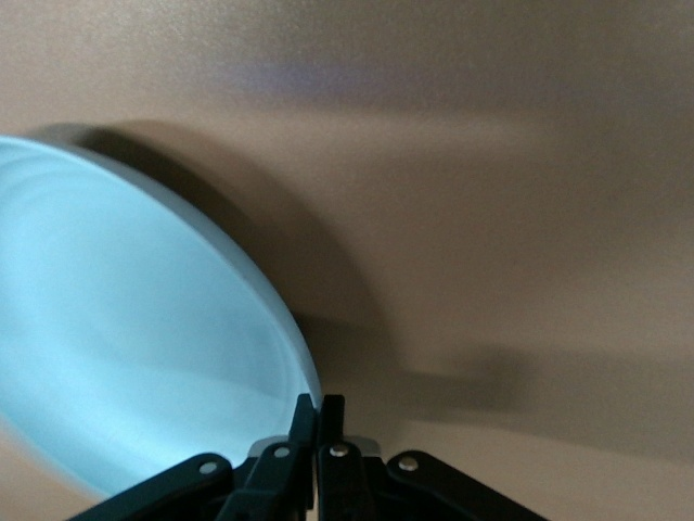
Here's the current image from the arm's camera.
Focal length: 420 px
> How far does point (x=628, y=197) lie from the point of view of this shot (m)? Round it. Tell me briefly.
Relative to the camera, point (x=628, y=197) sits at a depth of 0.10 m.
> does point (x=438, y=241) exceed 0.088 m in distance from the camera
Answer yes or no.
yes
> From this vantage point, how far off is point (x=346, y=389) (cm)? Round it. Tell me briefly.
Point (x=346, y=389) is at a depth of 18 cm.
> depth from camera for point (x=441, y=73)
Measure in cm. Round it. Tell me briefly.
The distance between the lens and point (x=441, y=73) is 11 cm.
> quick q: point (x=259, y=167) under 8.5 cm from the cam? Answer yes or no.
no
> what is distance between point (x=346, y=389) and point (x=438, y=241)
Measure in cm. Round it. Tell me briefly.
Point (x=346, y=389) and point (x=438, y=241) are 8 cm apart.
